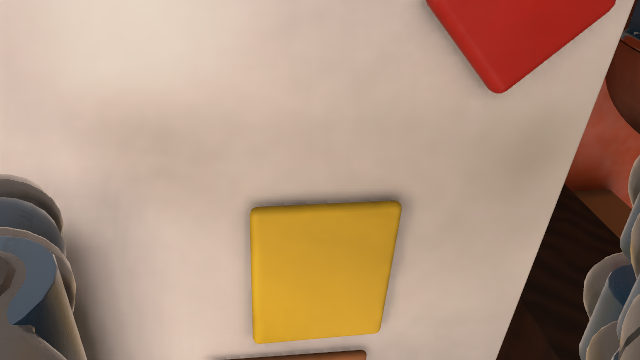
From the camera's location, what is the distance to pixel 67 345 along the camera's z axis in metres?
0.080

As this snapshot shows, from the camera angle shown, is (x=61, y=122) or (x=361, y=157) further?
(x=361, y=157)

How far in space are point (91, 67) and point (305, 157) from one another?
0.076 meters

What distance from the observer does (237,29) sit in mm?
154

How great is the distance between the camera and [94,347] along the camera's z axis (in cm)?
22.0

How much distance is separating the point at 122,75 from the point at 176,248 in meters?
0.072

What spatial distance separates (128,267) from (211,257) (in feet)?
0.107

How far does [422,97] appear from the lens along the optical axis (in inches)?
6.97

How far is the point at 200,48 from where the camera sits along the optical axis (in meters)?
0.156

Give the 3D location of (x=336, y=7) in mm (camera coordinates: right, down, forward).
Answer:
(5, -53, 155)

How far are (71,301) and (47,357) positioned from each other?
2.8cm

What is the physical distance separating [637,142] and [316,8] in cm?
129.0

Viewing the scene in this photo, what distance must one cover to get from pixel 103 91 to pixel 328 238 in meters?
0.097

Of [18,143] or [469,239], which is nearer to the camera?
[18,143]

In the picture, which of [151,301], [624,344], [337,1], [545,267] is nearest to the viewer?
[624,344]

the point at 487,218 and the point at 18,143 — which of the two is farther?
the point at 487,218

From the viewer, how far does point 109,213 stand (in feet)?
0.602

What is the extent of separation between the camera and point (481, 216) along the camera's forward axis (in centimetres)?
21.3

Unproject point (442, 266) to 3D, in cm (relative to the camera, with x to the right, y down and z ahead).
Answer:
(5.5, 3.9, 22.6)

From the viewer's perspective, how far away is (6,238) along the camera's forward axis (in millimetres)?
84

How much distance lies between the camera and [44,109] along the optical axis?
158 millimetres

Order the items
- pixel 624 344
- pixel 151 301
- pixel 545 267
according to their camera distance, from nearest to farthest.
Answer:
pixel 624 344, pixel 151 301, pixel 545 267

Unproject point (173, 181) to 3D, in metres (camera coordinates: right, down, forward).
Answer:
(-0.053, 0.001, 0.180)
